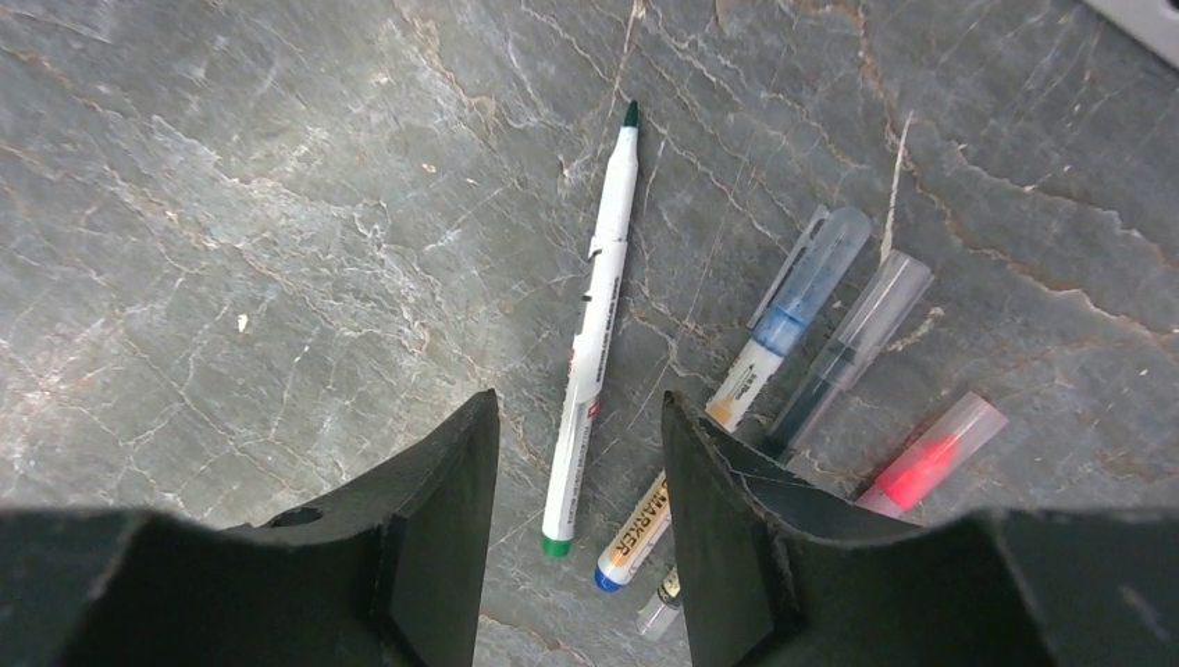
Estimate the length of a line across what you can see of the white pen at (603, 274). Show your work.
Real span ≈ 13.4 cm
Opposite edges: (554, 556), (634, 102)
Apparent span = √((634 - 554)² + (556 - 102)²) = 461 px
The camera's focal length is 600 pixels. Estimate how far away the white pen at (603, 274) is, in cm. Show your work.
Depth = focal length · real span / apparent span = 600 · 13.4 / 461 = 17.4 cm
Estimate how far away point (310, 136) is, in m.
0.164
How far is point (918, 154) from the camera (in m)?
0.159
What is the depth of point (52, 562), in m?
0.033
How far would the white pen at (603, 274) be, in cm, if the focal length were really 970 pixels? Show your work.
Depth = focal length · real span / apparent span = 970 · 13.4 / 461 = 28.2 cm
